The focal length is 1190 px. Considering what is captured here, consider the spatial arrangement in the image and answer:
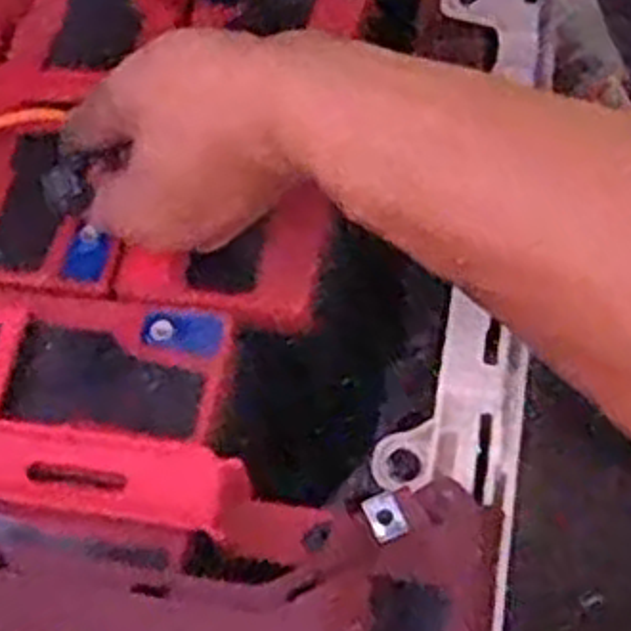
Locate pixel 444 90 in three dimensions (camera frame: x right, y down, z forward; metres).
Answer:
(0.038, -0.068, 0.374)

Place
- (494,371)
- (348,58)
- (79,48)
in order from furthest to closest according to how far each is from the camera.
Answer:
(79,48) → (494,371) → (348,58)

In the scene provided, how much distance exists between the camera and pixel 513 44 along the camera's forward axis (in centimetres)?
53.1

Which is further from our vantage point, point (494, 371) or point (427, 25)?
point (427, 25)

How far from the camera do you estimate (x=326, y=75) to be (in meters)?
0.380

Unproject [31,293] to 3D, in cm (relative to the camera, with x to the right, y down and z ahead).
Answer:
(-11.1, -0.9, 45.8)

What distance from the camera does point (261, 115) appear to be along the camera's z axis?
379mm

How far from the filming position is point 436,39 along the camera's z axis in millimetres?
534

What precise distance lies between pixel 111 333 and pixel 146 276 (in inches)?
1.05

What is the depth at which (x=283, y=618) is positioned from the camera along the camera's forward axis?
1.221 feet

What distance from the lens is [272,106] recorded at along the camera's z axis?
37.6cm

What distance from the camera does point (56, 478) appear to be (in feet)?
1.351

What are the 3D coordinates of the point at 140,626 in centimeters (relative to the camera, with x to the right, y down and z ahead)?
(-5.6, 9.9, 37.0)

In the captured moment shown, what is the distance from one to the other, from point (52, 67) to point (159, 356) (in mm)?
149

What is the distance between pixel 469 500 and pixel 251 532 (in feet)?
0.264

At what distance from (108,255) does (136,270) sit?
1.3 centimetres

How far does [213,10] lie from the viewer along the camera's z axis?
51.7 centimetres

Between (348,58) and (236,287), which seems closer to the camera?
(348,58)

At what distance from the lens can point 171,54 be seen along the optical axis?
1.320 ft

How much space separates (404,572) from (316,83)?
15.9cm

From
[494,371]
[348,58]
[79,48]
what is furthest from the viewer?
[79,48]

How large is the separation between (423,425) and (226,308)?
8.5 centimetres
